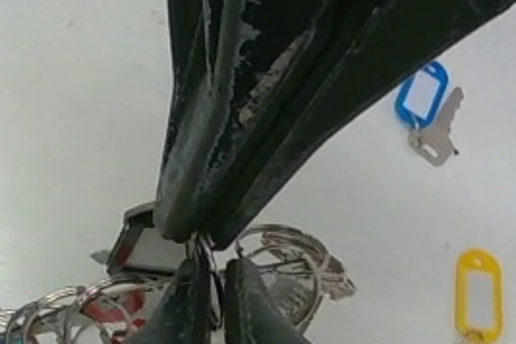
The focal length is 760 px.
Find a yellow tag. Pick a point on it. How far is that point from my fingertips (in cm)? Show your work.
Where the fingertips would meet: pixel (220, 273), depth ≈ 14.9 cm
Yellow tag: pixel (476, 292), depth ≈ 36.7 cm
Ahead = object depth − fingertip depth = 36.7 − 14.9 = 21.8 cm
Right of the fingertips ≈ 12.2 cm
Down from the fingertips ≈ 3.4 cm
Straight-line distance = √(ahead² + right² + down²) = √(21.8² + 12.2² + 3.4²) = 25.2 cm
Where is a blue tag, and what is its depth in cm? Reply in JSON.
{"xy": [420, 97], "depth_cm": 40.0}
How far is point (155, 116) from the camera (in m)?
0.350
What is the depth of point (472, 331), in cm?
35.7
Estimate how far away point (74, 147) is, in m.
0.332
